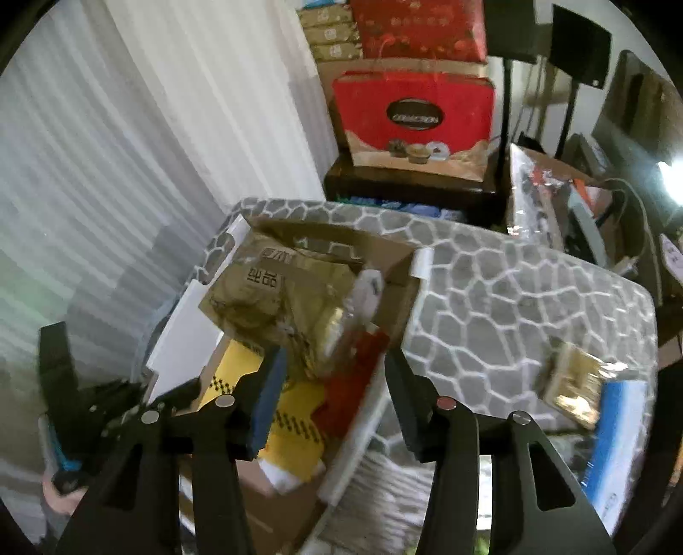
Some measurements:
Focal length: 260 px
the spot at [396, 111] depth beyond the spot at [377, 322]: 9.1 in
camera-to-spot at [498, 425] distance: 2.5 in
the spot at [510, 264] depth estimate: 8.6 in
depth at the spot at [259, 469]: 6.8 in
point-to-point distance the spot at [510, 264]–the spot at [396, 111]: 16.2 in
depth at the spot at [533, 372]: 6.6 in
measured depth of the spot at [551, 351]: 6.7 in
